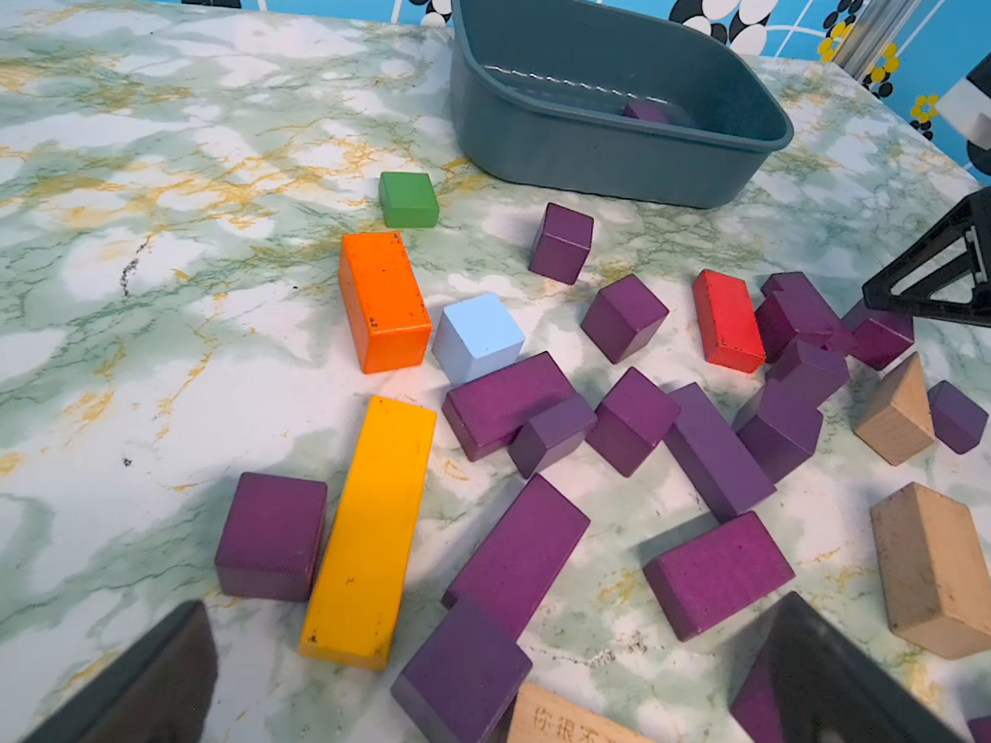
For the purple cube located at (275, 513), the width is 3.1 cm.
Of the green cube located at (411, 206) and the purple cube located at (275, 513), the more remote from the camera is the green cube.
